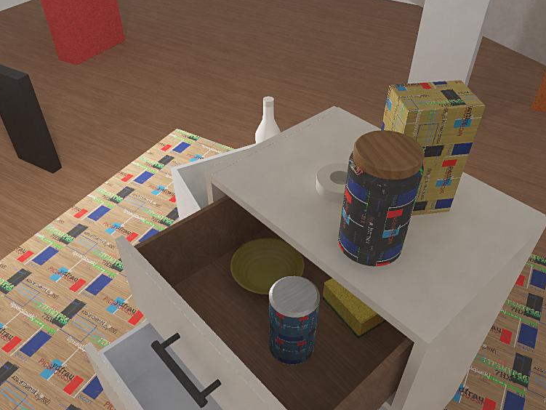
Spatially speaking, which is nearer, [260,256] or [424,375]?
[424,375]

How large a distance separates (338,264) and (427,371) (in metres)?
0.173

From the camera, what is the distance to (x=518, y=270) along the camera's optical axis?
2.294 feet

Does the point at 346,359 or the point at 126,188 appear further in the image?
the point at 126,188

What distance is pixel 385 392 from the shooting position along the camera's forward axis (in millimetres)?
606

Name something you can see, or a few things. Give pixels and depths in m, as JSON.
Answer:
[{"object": "jar", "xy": [379, 196], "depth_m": 0.512}, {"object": "bowl", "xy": [265, 264], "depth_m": 0.806}, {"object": "can", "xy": [293, 319], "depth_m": 0.595}, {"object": "box", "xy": [438, 134], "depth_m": 0.573}]

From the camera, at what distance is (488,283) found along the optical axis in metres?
0.580

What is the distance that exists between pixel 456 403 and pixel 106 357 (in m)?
0.711

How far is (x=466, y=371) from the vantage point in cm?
91.9

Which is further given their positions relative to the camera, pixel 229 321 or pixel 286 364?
pixel 229 321

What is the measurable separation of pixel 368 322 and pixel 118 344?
1.282ft

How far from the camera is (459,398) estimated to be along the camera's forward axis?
1001 millimetres

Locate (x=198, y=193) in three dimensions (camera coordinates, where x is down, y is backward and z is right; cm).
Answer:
(-3.1, -130.6, -20.2)

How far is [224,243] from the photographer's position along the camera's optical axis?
0.810m

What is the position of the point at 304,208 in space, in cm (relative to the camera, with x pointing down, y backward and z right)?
(0.6, -67.1, 4.5)

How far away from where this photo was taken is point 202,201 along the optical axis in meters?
1.330

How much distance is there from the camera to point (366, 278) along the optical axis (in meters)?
0.579

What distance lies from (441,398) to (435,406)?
21 mm
